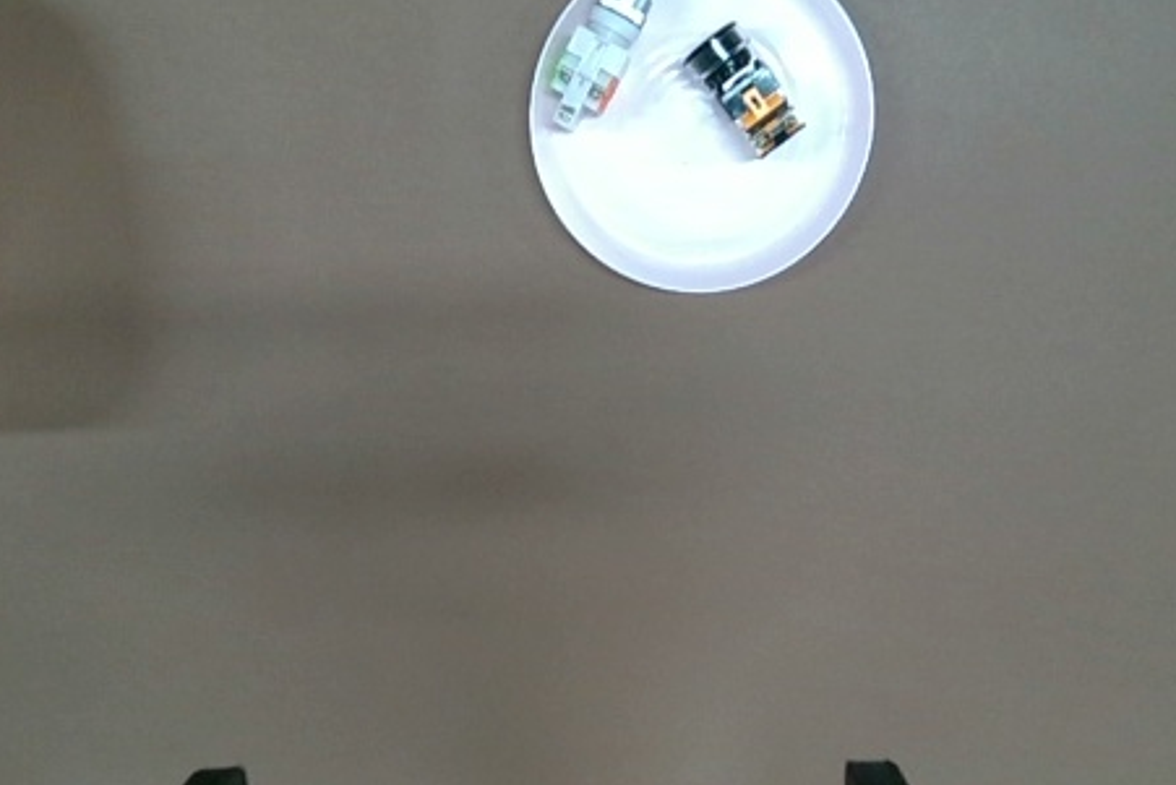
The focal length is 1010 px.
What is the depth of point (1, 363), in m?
0.61
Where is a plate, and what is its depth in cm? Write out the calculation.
Location: (655, 183)
Opposite edges: (530, 114), (872, 114)
Size in the image = 872 − 530 = 342 px
Real size ≈ 18.4 cm
Depth = focal length × real size / size in the image = 1010 × 18.4 / 342 = 54.3 cm
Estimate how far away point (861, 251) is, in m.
0.57
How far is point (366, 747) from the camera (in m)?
0.67
